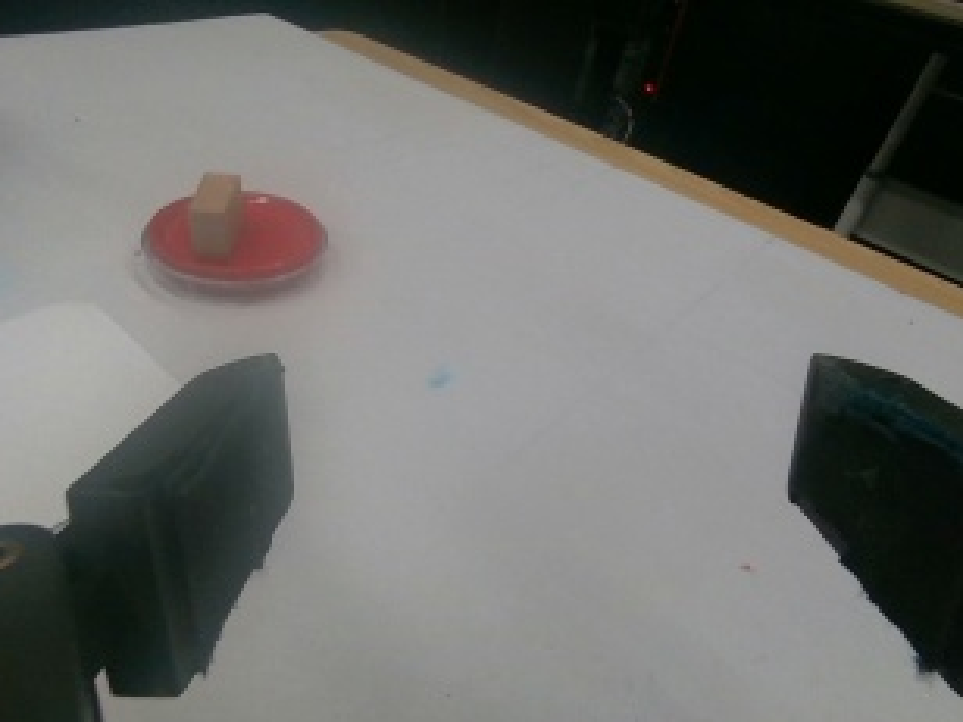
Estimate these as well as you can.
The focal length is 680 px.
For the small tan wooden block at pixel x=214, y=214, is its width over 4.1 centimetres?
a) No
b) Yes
a
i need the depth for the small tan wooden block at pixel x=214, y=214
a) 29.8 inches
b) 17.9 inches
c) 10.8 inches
c
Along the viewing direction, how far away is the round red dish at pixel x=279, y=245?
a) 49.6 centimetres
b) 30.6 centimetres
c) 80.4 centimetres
b
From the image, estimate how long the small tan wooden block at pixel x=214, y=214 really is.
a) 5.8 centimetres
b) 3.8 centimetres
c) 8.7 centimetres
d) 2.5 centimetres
b
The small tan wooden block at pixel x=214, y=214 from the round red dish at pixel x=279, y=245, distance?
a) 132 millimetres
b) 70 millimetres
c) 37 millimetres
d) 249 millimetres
c
